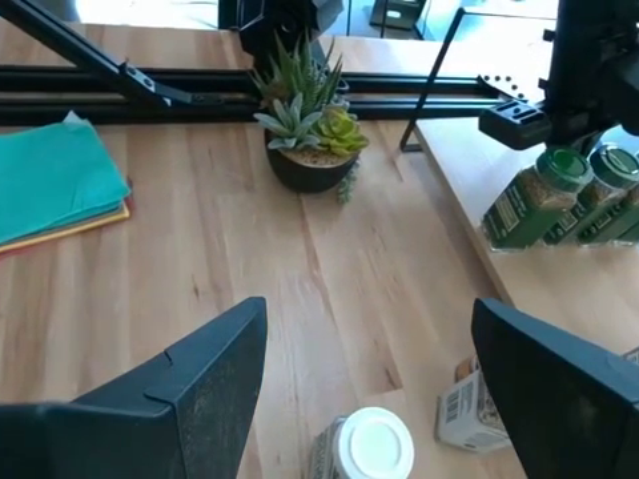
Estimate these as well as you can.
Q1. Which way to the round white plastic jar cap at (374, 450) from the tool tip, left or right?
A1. right

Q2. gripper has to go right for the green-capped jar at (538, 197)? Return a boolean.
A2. true

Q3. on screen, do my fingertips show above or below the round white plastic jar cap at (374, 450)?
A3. above

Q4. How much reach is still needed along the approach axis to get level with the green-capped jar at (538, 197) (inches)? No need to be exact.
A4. 10 in

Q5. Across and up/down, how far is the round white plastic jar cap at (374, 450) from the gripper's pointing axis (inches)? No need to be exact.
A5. 1 in right and 5 in down

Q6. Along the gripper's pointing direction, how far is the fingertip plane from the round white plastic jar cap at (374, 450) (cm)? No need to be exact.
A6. 9 cm

